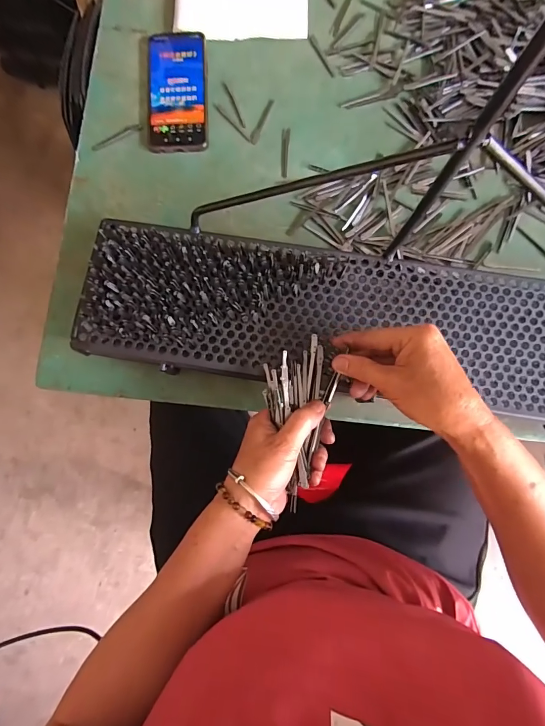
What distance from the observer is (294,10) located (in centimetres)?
49.6

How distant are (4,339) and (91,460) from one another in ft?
1.52

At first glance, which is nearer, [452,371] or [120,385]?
[452,371]

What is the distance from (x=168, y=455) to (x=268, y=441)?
27.0cm

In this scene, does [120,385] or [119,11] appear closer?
[120,385]

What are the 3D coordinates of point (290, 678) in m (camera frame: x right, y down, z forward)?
(0.011, 0.189, 0.218)

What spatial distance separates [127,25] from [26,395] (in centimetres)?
94.4

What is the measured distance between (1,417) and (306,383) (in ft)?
3.54

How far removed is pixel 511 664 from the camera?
0.692 ft

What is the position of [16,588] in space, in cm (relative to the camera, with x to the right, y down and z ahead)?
(-71.8, 63.5, 102.2)

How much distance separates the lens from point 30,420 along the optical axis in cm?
104.7

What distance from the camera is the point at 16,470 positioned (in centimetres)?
104.4

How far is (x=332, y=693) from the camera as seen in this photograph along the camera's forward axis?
211mm

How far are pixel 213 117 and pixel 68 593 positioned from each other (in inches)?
48.23

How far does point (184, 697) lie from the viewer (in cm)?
21.2

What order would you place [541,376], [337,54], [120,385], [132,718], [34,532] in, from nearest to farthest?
1. [132,718]
2. [541,376]
3. [120,385]
4. [337,54]
5. [34,532]

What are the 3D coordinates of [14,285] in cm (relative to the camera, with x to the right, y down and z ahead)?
(-79.2, -23.9, 112.0)

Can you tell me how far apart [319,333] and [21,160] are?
1.26 m

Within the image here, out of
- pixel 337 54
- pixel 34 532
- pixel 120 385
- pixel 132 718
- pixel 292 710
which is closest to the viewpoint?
pixel 292 710

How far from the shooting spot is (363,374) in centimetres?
31.1

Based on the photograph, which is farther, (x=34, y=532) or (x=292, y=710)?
(x=34, y=532)

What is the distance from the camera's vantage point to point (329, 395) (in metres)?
0.34

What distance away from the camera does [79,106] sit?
47.5 centimetres
